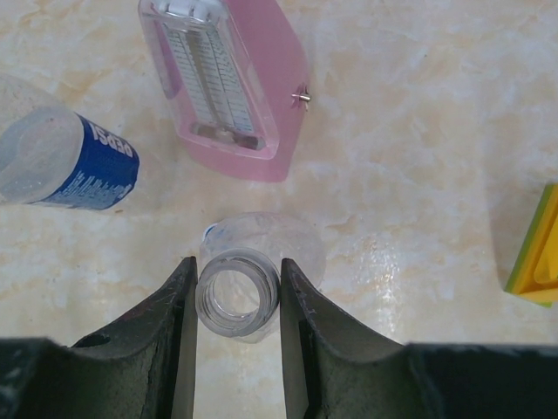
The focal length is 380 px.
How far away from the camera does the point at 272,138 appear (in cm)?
27.4

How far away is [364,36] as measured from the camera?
0.346m

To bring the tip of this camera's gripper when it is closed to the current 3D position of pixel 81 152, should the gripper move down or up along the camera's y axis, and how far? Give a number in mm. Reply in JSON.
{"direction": "up", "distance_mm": 54}

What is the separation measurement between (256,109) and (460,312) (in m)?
0.243

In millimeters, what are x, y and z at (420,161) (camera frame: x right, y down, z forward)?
(122, -41, 337)

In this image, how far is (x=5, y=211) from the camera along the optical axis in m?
0.352

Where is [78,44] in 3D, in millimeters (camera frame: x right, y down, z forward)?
(-199, -163, 359)

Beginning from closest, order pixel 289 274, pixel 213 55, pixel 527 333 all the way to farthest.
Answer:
pixel 289 274
pixel 213 55
pixel 527 333

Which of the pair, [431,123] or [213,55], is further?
[431,123]

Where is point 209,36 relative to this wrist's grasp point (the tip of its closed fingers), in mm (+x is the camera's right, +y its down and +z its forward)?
(-16, -98, 16)

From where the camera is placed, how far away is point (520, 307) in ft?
1.067

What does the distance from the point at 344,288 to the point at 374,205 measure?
0.077m

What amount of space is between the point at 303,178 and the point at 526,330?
22.3 cm

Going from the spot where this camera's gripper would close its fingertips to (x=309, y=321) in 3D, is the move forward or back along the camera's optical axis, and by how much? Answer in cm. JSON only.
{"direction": "back", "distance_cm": 6.1}

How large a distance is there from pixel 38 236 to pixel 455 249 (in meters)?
0.384

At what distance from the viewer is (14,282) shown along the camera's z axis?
34.8 cm

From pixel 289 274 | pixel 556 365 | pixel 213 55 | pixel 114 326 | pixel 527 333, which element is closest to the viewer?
pixel 556 365

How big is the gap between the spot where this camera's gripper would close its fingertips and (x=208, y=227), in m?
0.197

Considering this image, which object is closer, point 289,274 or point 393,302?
point 289,274

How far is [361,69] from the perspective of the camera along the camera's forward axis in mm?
344

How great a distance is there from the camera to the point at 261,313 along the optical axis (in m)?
0.130

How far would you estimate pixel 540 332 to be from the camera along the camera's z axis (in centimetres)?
32.3

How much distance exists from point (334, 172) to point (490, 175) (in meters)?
0.131

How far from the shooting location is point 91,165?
0.220m

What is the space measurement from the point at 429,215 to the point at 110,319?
0.996 feet

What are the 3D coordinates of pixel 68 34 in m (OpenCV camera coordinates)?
(-0.210, -0.175, 0.360)

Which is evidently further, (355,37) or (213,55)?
(355,37)
